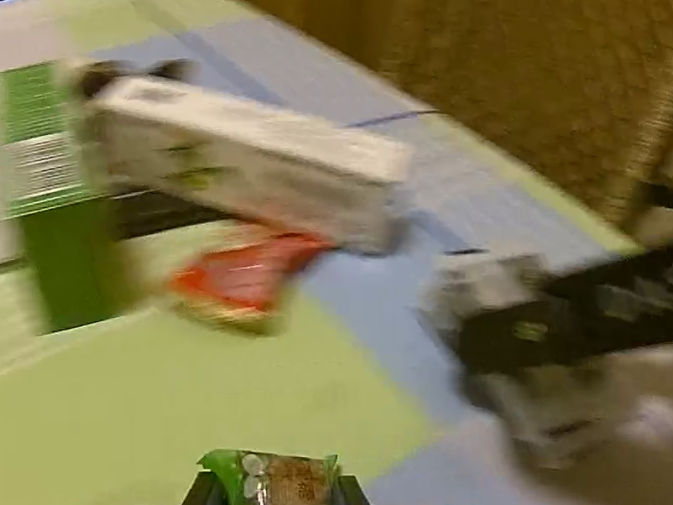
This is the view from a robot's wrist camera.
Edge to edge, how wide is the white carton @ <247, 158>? 0.047 m.
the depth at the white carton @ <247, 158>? 0.239 m.
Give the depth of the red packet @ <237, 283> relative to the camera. 0.222 m.
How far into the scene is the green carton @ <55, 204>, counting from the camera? 0.182 m.
